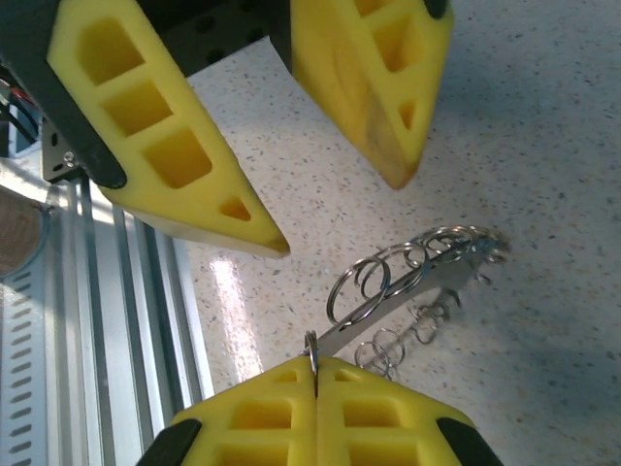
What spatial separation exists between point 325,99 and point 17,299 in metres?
0.328

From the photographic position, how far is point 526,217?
0.240 metres

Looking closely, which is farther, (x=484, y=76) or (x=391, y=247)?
(x=484, y=76)

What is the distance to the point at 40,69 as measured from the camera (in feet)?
0.225

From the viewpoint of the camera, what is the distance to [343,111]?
10.6 cm

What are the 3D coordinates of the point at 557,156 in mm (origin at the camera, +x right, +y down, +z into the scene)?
(162, -53, 249)

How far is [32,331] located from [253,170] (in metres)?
0.215

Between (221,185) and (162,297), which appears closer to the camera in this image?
(221,185)

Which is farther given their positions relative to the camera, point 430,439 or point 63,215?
point 63,215

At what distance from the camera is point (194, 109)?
0.074 meters

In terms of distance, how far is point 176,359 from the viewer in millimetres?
264

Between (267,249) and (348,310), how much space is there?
0.172m

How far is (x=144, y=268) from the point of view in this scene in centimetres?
29.5

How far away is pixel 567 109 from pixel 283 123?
0.205 metres

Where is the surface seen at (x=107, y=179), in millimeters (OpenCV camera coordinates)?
(-39, -11, 72)

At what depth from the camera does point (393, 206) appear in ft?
0.864

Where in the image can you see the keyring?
[427,282]

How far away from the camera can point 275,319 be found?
25.4 centimetres
